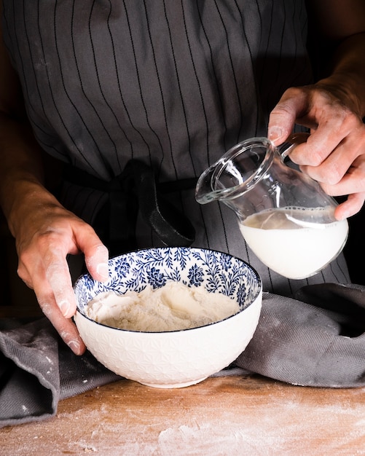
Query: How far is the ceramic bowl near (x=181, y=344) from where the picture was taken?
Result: 27.3in
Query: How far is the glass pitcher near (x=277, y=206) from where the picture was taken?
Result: 29.9in
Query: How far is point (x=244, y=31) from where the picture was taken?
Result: 35.5in
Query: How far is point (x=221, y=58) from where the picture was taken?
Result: 35.4in
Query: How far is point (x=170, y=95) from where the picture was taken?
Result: 35.9in
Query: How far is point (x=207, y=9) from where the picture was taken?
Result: 34.9in
